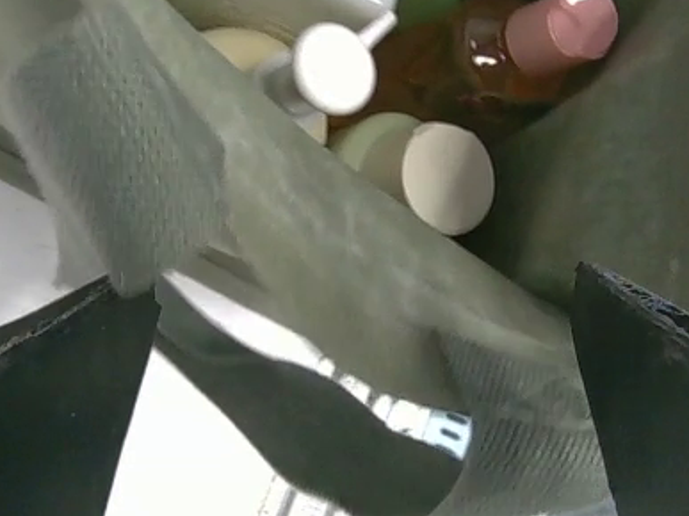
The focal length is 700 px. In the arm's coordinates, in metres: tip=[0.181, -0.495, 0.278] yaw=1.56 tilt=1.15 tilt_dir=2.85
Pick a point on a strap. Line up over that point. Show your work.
Strap: at (123, 157)
Going straight down, the gripper lands at: (113, 302)
Error right in the image ≈ -0.055 m
Error up in the image ≈ 0.014 m
Image right, in the arm's axes = (cos(yaw), sin(yaw)) = (cos(1.56), sin(1.56)) = (0.011, 1.000)
Image up, in the arm's axes = (-sin(yaw), cos(yaw)) = (-1.000, 0.011)
Move = error right · image right + error up · image up = -0.055 · (0.011, 1.000) + 0.014 · (-1.000, 0.011) = (-0.015, -0.055) m
Goal = tip + move = (0.181, -0.495) + (-0.015, -0.055) = (0.166, -0.550) m
Length of the move = √((-0.015)² + (-0.055)²) = 0.057 m
Lined up to begin with (within 0.02 m)? 0.057 ≥ 0.02, so no
